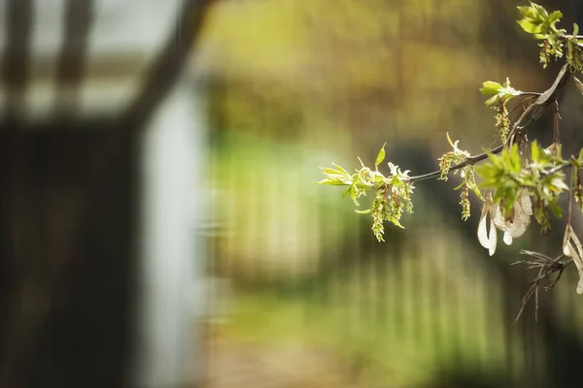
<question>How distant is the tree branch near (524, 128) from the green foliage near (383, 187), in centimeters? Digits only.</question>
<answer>8.6</answer>
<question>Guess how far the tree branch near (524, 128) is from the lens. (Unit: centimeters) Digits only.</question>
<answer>44.7</answer>
